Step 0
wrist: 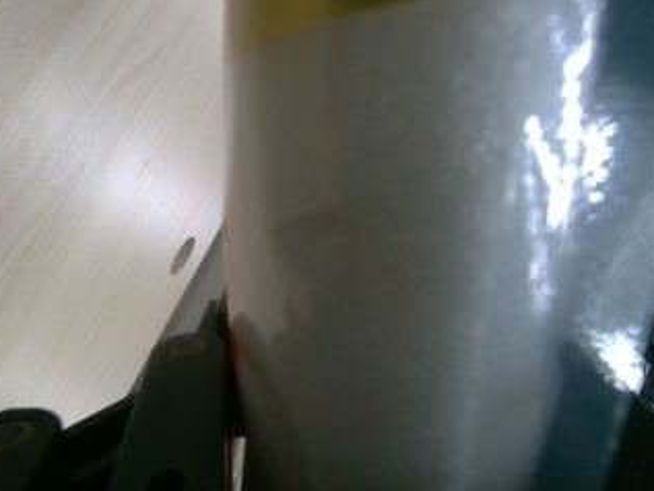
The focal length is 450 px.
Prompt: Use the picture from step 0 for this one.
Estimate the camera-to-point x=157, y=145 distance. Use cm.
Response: 34.3 cm.

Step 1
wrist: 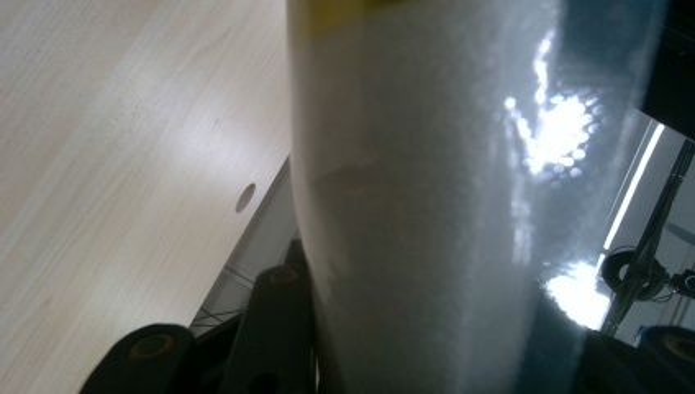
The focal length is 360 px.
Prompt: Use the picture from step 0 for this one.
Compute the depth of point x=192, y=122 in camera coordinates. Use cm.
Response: Estimated at 38.2 cm.

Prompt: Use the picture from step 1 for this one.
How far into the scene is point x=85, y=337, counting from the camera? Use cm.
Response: Somewhere near 31.1 cm.

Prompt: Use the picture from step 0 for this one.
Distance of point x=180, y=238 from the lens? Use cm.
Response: 49.3 cm from the camera.

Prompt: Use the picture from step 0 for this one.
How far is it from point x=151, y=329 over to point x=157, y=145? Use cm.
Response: Around 29.1 cm, point to point.

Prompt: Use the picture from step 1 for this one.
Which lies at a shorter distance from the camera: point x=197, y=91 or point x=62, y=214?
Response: The nearer one is point x=62, y=214.

